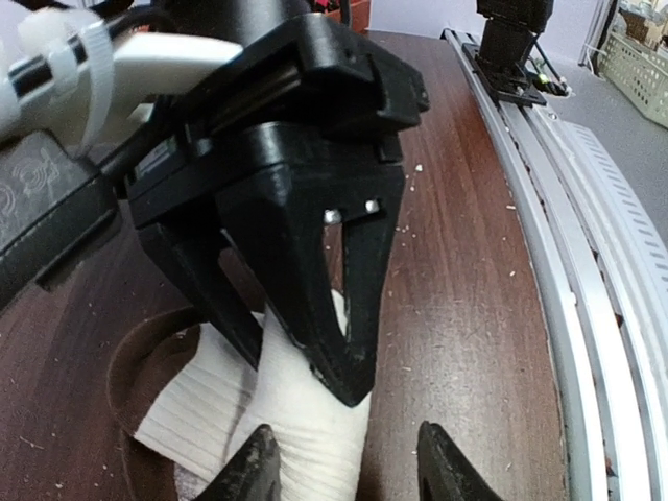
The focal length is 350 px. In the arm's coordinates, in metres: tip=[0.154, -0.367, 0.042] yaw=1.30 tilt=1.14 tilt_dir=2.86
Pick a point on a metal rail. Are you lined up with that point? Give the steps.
Metal rail: at (585, 261)
Where the gripper would land, going straight down: (346, 441)
Error right in the picture ≈ 0.151 m
Error up in the picture ≈ 0.100 m
Picture right, in the arm's axes = (cos(yaw), sin(yaw)) = (cos(1.30), sin(1.30)) = (0.267, 0.964)
Picture up, in the arm's axes = (-sin(yaw), cos(yaw)) = (-0.964, 0.267)
Move = error right × picture right + error up × picture up = 0.151 × (0.267, 0.964) + 0.100 × (-0.964, 0.267) = (-0.056, 0.172) m
New position = tip + move = (0.154, -0.367) + (-0.056, 0.172) = (0.098, -0.195) m
Length of the move = √((-0.056)² + 0.172²) = 0.181 m
Lined up (within 0.02 m)? 0.181 ≥ 0.02, so no
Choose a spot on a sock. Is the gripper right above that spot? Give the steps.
Sock: at (292, 428)
Where the gripper would land, going straight down: (346, 441)
Error right in the picture ≈ -0.015 m
Error up in the picture ≈ 0.002 m
Picture right, in the arm's axes = (cos(yaw), sin(yaw)) = (cos(1.30), sin(1.30)) = (0.267, 0.964)
Picture up, in the arm's axes = (-sin(yaw), cos(yaw)) = (-0.964, 0.267)
Move = error right × picture right + error up × picture up = -0.015 × (0.267, 0.964) + 0.002 × (-0.964, 0.267) = (-0.006, -0.014) m
New position = tip + move = (0.154, -0.367) + (-0.006, -0.014) = (0.148, -0.381) m
Length of the move = √((-0.006)² + (-0.014)²) = 0.015 m
Lined up (within 0.02 m)? 0.015 < 0.02, so yes
